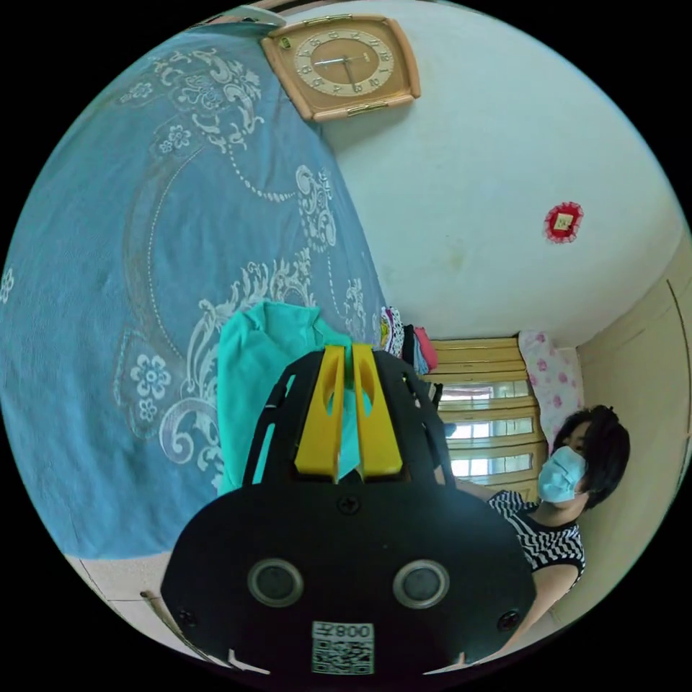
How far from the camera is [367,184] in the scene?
29.23 inches

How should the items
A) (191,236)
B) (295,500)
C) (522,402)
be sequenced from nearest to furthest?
1. (295,500)
2. (191,236)
3. (522,402)

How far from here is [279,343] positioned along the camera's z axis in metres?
0.362

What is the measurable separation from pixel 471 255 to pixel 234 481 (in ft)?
4.931

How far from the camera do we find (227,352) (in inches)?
9.15

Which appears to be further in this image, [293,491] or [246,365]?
[246,365]

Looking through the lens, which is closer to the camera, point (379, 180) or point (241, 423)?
point (241, 423)

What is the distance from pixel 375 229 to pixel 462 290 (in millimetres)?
890

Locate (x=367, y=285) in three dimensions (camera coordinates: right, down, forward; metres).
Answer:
(0.101, -0.360, 1.075)

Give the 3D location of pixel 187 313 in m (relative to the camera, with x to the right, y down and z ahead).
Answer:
(-0.189, -0.044, 0.190)

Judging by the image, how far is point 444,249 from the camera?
42.46 inches

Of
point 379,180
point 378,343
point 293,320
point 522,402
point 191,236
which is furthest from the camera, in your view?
point 522,402

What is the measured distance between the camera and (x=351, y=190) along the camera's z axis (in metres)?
0.780

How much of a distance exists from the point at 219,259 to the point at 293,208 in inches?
10.64

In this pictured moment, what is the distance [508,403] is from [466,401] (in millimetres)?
518

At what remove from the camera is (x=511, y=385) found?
1879mm

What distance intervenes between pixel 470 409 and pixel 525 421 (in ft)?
2.347

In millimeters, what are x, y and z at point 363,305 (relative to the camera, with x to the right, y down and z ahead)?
(70, -227, 995)

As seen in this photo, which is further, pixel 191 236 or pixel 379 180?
pixel 379 180

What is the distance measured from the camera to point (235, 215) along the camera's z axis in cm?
24.4

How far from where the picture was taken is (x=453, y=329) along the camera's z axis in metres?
2.096

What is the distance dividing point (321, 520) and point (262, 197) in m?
0.449

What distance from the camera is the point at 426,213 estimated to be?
861 millimetres
